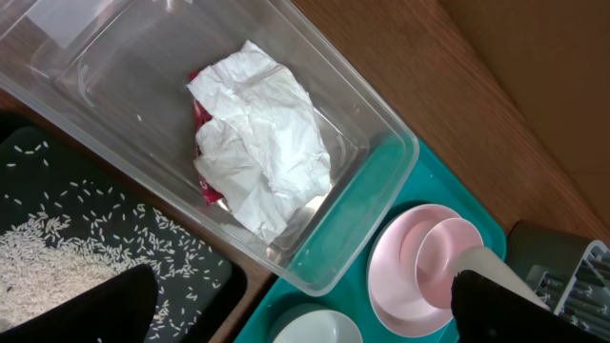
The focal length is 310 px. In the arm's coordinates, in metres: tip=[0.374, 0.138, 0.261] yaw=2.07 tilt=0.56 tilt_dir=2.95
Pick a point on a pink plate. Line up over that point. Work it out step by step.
Pink plate: pixel (412, 318)
Where the gripper would land: (220, 198)
Error right in the picture ≈ 0.270 m
Error up in the picture ≈ -0.187 m
Picture right, in the arm's axes = (cos(yaw), sin(yaw)) = (cos(2.07), sin(2.07)) = (-0.479, 0.878)
Picture up, in the arm's axes = (-sin(yaw), cos(yaw)) = (-0.878, -0.479)
Move = error right · picture right + error up · picture up = 0.270 · (-0.479, 0.878) + (-0.187) · (-0.878, -0.479) = (0.035, 0.327) m
Target = tip + move = (0.374, 0.138) + (0.035, 0.327) = (0.409, 0.465) m
Length of the move = √(0.035² + 0.327²) = 0.329 m
Lined up to begin with (within 0.02 m)? 0.329 ≥ 0.02, so no
